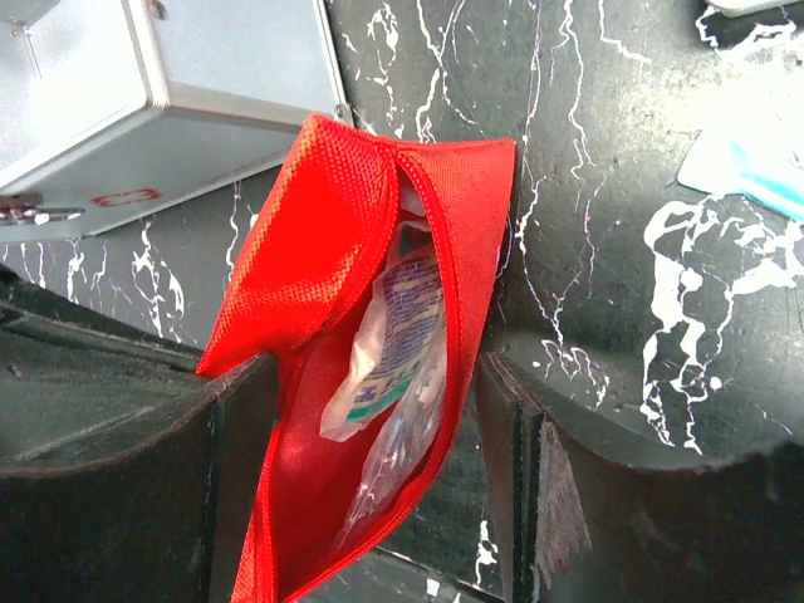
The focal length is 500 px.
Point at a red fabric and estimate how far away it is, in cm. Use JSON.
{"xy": [310, 258], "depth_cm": 12.4}
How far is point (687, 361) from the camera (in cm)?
20.0
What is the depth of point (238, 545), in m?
0.11
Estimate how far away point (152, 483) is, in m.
0.07
